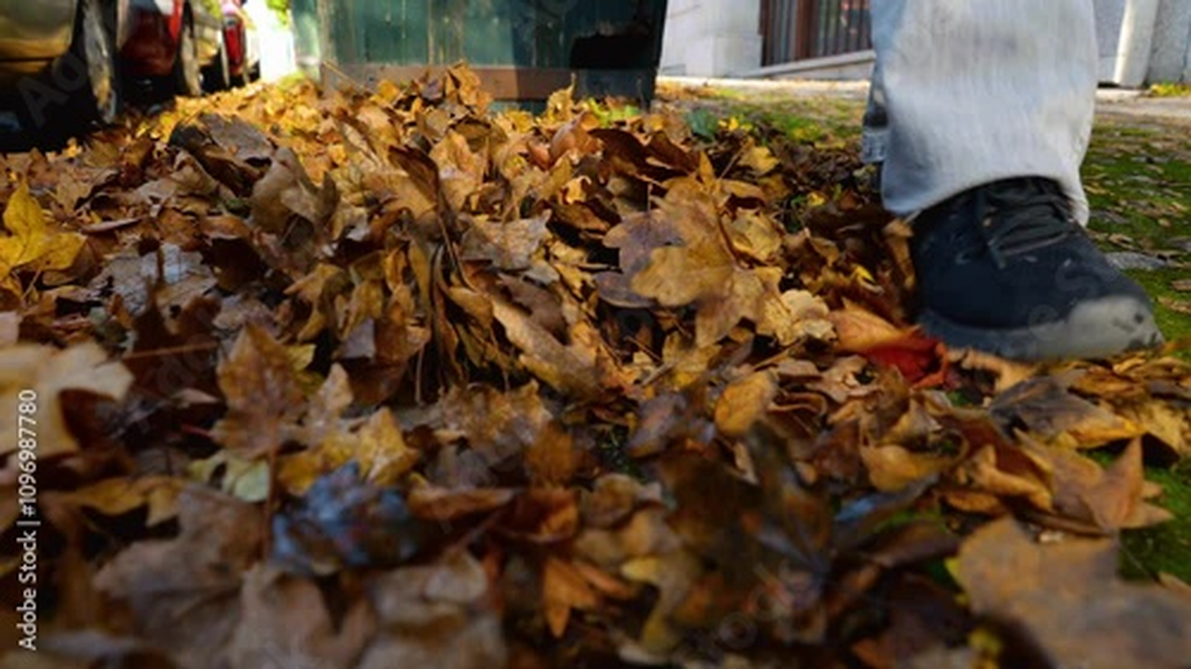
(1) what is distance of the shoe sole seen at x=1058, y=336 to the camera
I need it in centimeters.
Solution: About 94.5 centimeters.
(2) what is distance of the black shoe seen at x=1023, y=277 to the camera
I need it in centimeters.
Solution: About 98.4 centimeters.
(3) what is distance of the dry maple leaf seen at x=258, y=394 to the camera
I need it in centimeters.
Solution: About 78.0 centimeters.
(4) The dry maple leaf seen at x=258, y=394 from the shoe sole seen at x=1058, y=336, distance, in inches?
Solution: About 24.5 inches.
